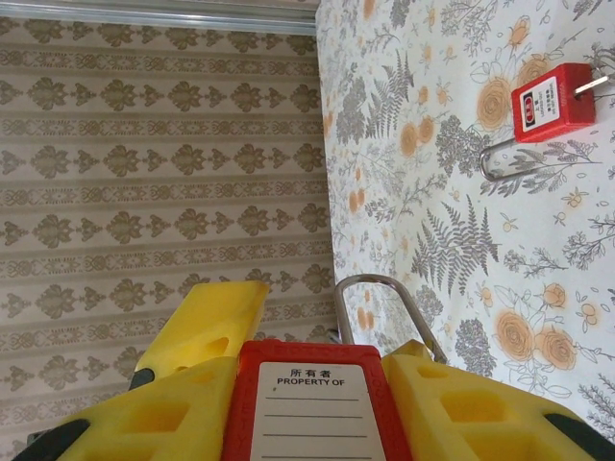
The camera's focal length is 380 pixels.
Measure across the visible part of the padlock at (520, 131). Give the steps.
Actual size ≈ 11.0 cm
Endpoints: (479, 164), (591, 77)
Size in the image = √((591 - 479)² + (164 - 77)²) = 142 px
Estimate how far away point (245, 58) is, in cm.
85.8
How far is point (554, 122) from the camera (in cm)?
23.5
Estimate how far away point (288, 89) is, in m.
0.88
